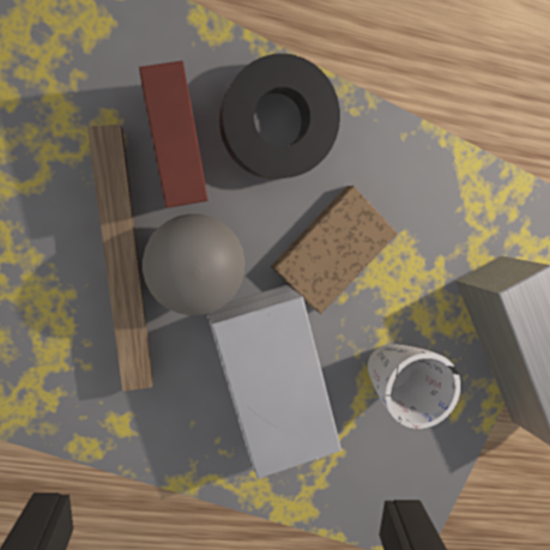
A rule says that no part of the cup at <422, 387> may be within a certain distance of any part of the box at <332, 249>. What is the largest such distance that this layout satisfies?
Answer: 4.6 centimetres
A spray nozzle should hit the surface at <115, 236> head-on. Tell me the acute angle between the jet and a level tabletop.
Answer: 90°
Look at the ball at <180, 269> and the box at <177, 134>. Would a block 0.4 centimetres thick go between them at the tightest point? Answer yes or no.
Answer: yes
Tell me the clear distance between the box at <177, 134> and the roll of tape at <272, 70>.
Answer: 1.8 centimetres
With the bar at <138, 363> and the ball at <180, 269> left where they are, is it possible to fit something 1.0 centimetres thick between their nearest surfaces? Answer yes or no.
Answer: no
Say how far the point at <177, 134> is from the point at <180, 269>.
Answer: 6.6 centimetres
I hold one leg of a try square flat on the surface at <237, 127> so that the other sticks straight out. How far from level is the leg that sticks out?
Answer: 90°
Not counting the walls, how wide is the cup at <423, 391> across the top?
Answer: 4.0 centimetres
